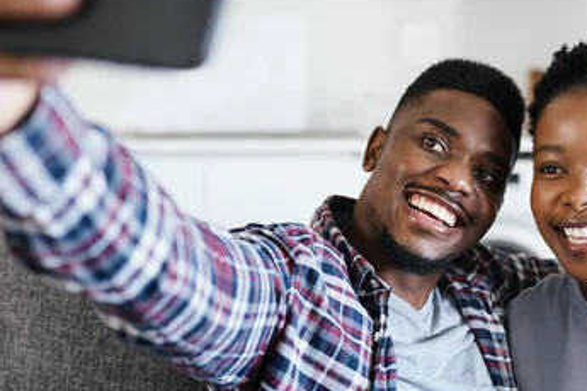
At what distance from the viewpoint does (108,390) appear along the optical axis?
4.03ft

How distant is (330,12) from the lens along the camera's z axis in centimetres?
411

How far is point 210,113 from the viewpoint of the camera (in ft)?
13.7

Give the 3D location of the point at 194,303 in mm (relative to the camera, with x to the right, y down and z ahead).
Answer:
(-81, 89, 803)

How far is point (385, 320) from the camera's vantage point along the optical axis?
1171 millimetres

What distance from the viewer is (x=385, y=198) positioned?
129 cm

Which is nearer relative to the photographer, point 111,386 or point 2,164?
point 2,164

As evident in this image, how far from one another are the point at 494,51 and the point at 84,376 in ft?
10.4

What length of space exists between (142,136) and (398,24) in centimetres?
120

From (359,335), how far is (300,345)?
0.31 feet

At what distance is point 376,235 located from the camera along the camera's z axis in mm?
1299

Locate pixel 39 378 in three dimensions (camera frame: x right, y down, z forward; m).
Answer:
(-0.32, 0.23, 1.25)

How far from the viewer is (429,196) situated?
126 centimetres

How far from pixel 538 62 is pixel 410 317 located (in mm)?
3023

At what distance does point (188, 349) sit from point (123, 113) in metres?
3.41

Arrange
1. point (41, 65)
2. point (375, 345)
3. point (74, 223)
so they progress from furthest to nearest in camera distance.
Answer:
point (375, 345) → point (74, 223) → point (41, 65)

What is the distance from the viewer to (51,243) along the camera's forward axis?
665 millimetres

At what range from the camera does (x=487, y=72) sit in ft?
4.47

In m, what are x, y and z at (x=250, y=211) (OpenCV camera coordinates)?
(-0.15, 0.06, 3.43)

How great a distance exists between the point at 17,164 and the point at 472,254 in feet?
3.02

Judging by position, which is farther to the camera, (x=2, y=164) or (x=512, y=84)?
(x=512, y=84)

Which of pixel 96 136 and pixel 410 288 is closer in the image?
pixel 96 136

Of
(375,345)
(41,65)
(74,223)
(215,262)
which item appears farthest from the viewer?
(375,345)
